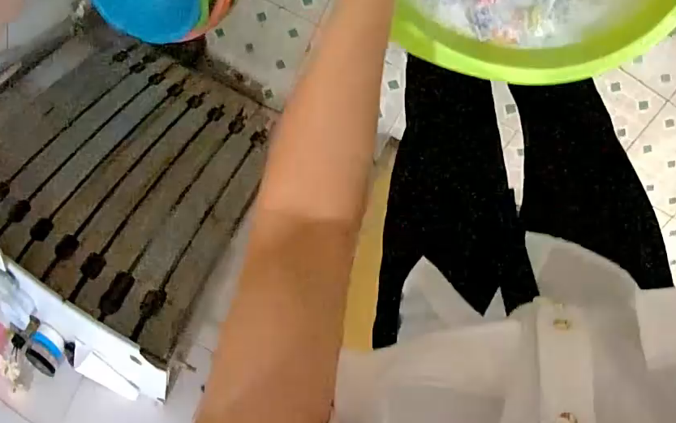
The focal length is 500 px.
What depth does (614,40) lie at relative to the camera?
1.760ft

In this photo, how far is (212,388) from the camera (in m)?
0.263

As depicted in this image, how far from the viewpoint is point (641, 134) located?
1.154 m

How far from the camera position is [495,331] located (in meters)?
0.259

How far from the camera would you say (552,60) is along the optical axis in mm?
566

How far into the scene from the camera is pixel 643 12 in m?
0.508

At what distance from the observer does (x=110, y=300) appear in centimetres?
74.6

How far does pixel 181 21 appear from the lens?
108.2cm

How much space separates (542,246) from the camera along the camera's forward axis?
415 millimetres
